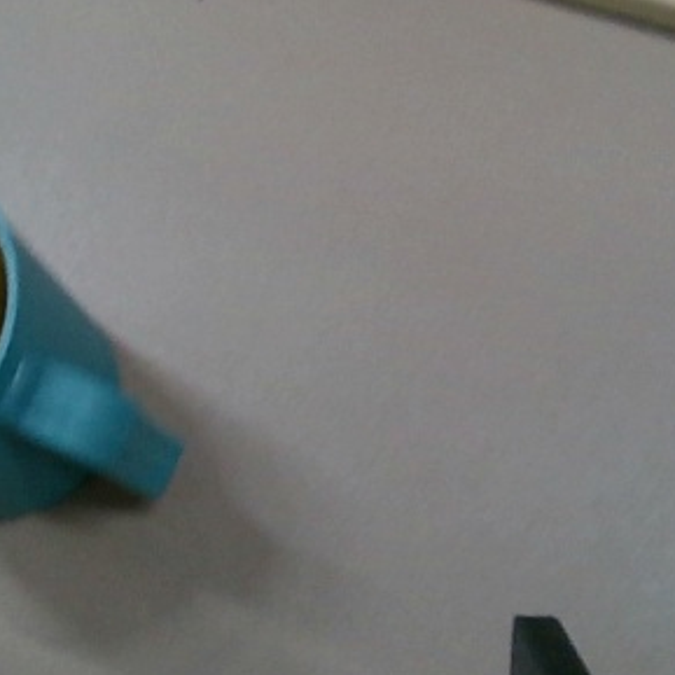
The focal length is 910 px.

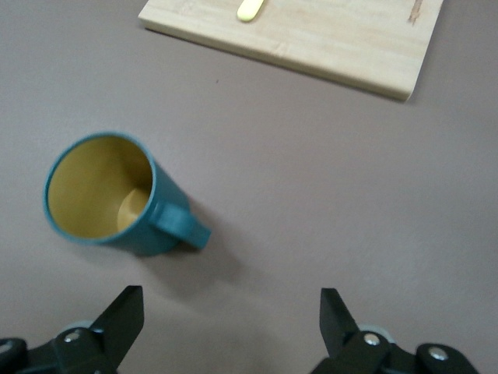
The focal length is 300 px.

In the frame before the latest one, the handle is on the left.
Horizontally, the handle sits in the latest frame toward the left.
